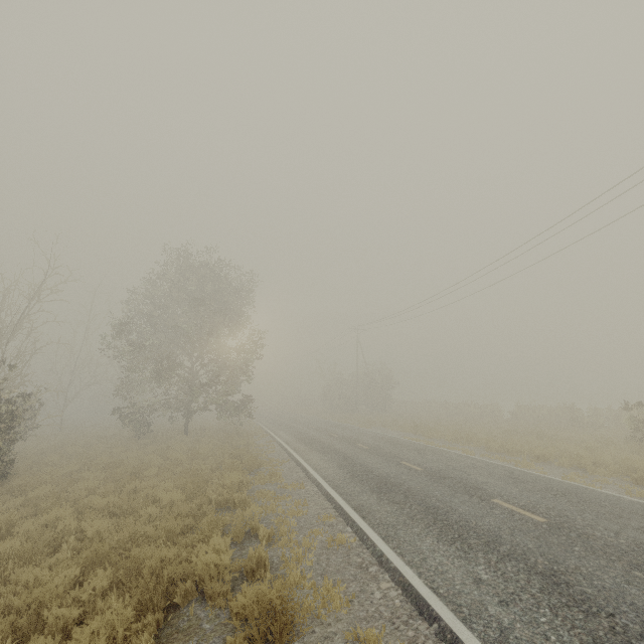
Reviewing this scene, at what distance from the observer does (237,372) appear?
23484 mm

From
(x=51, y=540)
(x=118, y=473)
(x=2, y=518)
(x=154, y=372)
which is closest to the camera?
(x=51, y=540)

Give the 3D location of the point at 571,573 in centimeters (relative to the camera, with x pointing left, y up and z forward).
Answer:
(-390, -393, 505)

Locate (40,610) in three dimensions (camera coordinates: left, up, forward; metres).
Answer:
(4.13, -4.24, 4.73)

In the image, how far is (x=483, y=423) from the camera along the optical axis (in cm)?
2644

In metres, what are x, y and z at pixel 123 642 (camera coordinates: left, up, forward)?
(2.57, -4.15, 4.17)

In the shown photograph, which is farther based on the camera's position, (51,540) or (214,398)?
(214,398)

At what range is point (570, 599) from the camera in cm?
447

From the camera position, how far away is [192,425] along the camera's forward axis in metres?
32.2

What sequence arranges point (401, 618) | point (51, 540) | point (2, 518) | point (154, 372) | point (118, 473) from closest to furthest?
point (401, 618), point (51, 540), point (2, 518), point (118, 473), point (154, 372)

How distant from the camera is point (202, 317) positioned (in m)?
21.1

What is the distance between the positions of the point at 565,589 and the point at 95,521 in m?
9.33

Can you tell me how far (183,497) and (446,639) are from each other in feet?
25.5

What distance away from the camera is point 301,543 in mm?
6918

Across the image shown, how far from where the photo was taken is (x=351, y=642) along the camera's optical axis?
416cm

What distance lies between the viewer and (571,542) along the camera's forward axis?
5.98 meters

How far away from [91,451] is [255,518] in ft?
53.0

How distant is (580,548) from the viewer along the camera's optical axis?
18.9 ft

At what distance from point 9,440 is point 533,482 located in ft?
57.8

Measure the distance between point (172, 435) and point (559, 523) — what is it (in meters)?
23.4

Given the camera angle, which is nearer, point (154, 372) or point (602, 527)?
point (602, 527)

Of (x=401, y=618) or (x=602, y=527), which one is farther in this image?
(x=602, y=527)

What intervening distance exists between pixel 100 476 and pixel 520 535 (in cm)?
1442
